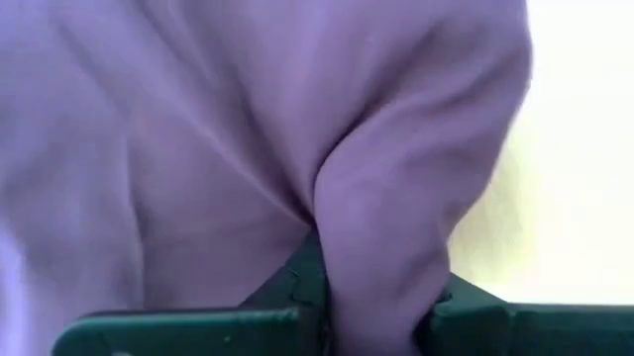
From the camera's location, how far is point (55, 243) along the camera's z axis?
12.5 cm

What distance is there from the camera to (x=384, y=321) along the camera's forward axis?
0.219ft

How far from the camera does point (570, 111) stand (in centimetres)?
9.8

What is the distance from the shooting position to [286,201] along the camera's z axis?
0.114m

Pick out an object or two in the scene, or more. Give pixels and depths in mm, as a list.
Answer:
- maroon cloth [388,231]: 76 mm

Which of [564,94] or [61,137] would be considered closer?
[564,94]

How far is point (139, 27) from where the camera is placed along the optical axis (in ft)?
0.358

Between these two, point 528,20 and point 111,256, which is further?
point 111,256

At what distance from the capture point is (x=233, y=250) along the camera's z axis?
0.399ft

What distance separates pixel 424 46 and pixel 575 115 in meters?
0.051

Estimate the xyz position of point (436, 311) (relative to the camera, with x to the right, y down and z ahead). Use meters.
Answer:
(0.020, 0.023, 0.056)

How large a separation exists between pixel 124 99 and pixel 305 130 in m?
0.070

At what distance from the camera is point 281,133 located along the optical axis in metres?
0.107

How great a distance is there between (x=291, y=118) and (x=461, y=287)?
0.069 meters

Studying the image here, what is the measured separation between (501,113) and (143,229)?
0.436 ft

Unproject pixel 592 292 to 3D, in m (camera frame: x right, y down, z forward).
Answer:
(0.086, 0.035, 0.100)

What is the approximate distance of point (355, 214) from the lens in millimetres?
79

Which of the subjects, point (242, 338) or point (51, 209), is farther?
point (51, 209)
